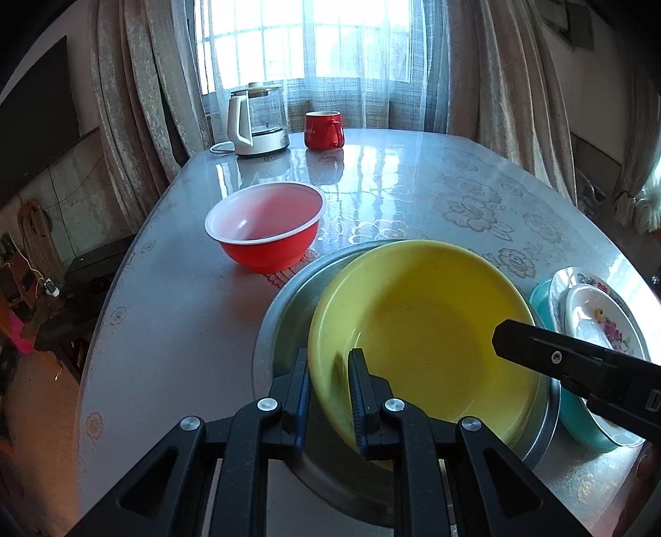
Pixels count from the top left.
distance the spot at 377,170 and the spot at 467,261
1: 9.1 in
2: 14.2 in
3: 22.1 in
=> 2
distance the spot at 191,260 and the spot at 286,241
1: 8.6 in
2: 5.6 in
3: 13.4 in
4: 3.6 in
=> 2
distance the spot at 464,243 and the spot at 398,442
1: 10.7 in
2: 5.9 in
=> 1
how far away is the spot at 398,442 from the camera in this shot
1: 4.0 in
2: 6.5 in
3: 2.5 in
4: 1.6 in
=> 3
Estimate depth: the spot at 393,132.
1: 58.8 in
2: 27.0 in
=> 2
